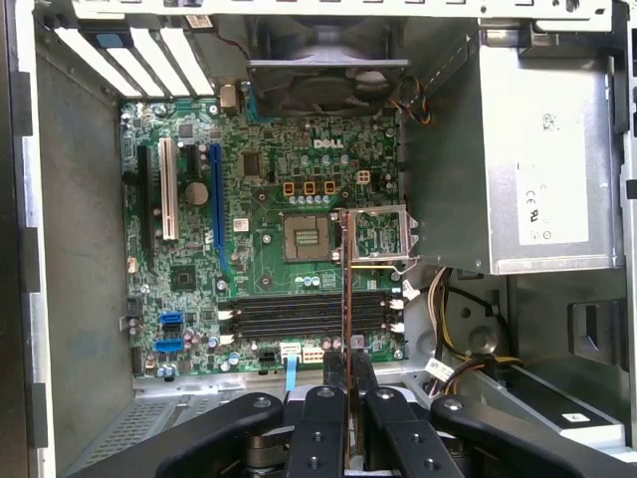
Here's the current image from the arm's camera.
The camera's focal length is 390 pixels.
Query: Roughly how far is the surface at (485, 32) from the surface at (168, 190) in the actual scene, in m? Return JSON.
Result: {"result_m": 0.26}
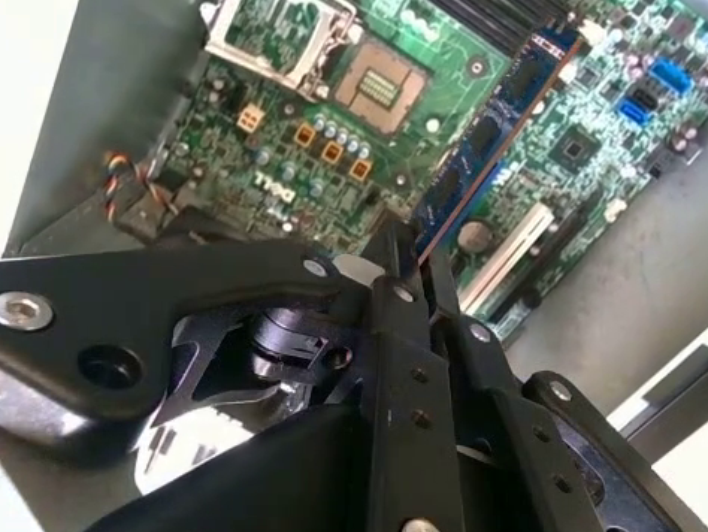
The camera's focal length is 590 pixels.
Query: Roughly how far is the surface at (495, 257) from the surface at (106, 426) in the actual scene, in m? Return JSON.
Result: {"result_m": 0.31}
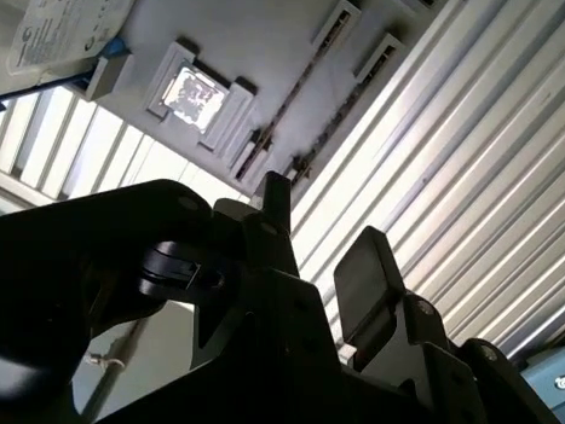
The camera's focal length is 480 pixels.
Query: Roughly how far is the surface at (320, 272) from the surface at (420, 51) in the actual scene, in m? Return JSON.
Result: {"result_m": 0.19}
